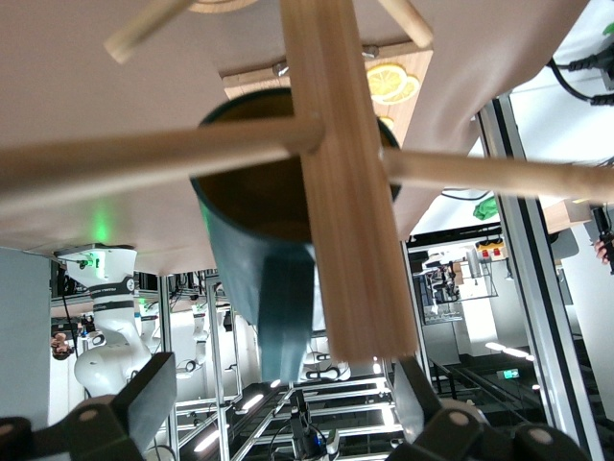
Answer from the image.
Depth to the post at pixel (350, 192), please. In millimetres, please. 98 millimetres
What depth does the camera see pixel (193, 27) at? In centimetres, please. 34.8 centimetres
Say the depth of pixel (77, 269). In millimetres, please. 1102 millimetres
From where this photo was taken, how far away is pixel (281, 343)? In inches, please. 5.5 inches
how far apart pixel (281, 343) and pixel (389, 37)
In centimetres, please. 37.5 centimetres
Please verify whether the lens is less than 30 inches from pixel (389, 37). Yes
